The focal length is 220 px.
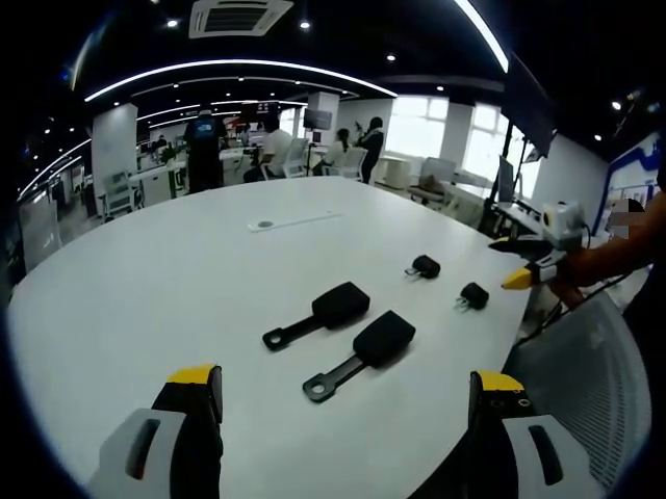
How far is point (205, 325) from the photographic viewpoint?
258 mm

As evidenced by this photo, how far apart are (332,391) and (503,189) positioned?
110.9 cm

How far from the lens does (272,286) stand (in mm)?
351

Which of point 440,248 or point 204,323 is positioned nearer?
point 204,323

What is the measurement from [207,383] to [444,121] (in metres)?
5.845

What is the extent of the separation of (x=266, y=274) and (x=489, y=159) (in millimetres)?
5255

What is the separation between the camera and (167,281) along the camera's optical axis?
311 millimetres

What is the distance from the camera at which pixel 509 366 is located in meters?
0.257

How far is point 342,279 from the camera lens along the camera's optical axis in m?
0.393

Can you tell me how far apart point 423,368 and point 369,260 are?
0.259 meters

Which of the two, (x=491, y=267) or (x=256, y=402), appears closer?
(x=256, y=402)

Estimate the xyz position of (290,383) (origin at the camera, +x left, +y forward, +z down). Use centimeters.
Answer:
(5.8, 21.6, 13.1)

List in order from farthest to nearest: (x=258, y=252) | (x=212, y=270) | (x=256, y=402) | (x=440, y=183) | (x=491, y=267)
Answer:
(x=440, y=183)
(x=491, y=267)
(x=258, y=252)
(x=212, y=270)
(x=256, y=402)

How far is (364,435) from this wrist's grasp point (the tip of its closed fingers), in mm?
127

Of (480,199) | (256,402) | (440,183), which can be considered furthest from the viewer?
(440,183)

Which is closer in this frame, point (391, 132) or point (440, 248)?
point (440, 248)

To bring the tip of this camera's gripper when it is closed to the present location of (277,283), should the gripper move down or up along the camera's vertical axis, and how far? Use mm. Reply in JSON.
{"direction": "up", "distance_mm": 30}

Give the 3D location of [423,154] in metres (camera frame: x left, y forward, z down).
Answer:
(-1.984, 4.701, -2.774)

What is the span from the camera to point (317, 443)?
161mm

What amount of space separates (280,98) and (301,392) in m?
7.906

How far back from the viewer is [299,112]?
5589 mm

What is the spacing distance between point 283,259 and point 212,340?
22.0 cm

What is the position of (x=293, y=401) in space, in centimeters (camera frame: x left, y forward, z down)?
(5.2, 19.7, 14.4)

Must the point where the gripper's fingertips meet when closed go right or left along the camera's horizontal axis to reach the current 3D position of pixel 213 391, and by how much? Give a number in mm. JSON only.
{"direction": "left", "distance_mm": 62}

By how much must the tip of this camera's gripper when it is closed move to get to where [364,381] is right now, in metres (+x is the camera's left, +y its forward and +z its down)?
(-0.022, 0.114, 0.075)

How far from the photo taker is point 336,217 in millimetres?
644

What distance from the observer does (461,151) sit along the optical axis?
4.029m
